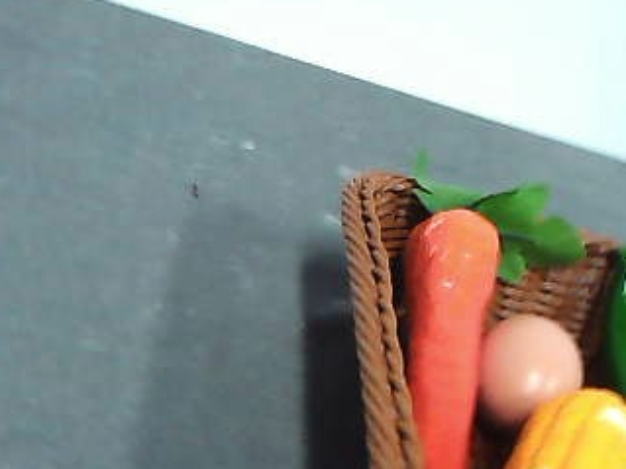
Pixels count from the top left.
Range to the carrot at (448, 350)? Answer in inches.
13.1 inches
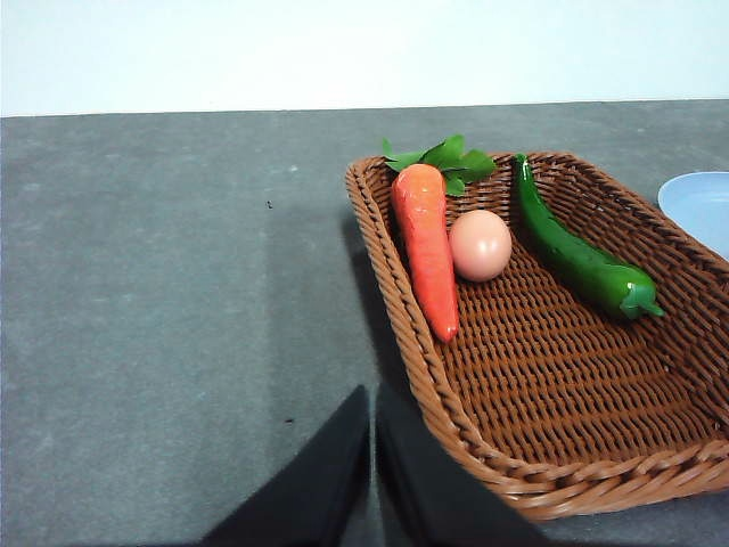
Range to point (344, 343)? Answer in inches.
12.6 inches
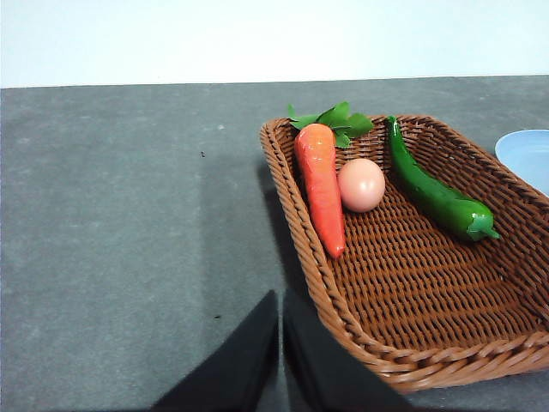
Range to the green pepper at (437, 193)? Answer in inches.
13.3 inches
